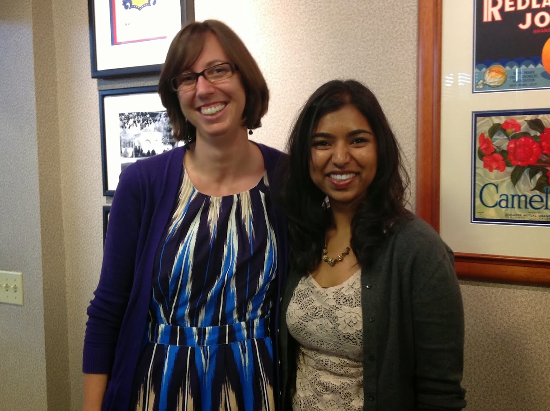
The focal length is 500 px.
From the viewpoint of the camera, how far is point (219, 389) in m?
1.02

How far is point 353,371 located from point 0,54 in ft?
4.78

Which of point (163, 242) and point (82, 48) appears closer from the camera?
point (163, 242)

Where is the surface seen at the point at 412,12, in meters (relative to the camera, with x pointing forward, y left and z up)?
(1.19, -0.33, 0.46)

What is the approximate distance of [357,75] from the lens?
4.10 feet

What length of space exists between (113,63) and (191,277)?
832 mm

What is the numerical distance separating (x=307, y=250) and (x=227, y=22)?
0.74 m

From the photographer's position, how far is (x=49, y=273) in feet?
5.32

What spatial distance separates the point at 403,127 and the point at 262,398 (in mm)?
706

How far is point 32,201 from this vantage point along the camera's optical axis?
1.59 metres

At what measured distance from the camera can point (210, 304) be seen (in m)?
1.04

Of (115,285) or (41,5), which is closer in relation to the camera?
(115,285)

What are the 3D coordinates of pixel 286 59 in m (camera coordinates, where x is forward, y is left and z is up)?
(1.33, -0.03, 0.39)

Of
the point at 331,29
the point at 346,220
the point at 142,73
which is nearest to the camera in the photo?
the point at 346,220

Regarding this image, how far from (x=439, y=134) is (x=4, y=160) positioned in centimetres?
134

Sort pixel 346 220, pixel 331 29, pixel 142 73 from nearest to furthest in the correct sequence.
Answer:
pixel 346 220, pixel 331 29, pixel 142 73

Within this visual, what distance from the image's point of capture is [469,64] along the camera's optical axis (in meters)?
1.13

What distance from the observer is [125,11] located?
151 cm

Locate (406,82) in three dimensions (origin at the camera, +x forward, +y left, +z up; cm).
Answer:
(120, -32, 30)

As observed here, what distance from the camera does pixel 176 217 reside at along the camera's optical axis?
42.7 inches

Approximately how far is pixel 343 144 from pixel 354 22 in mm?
461

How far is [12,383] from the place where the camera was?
169cm

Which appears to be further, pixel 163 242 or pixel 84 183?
pixel 84 183
